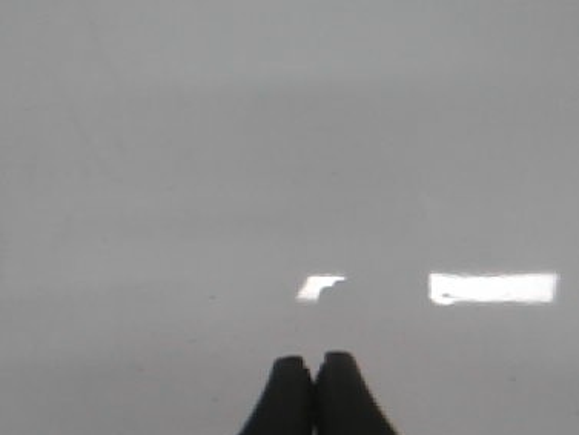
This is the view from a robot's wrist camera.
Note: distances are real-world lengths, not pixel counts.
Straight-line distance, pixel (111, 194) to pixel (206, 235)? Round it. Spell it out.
Three centimetres
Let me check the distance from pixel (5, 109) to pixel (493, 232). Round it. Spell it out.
Thirteen centimetres
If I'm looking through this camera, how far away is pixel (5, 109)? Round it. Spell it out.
Twenty-one centimetres
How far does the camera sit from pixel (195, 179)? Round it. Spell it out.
Twenty centimetres
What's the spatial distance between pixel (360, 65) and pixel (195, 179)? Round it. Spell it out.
Five centimetres
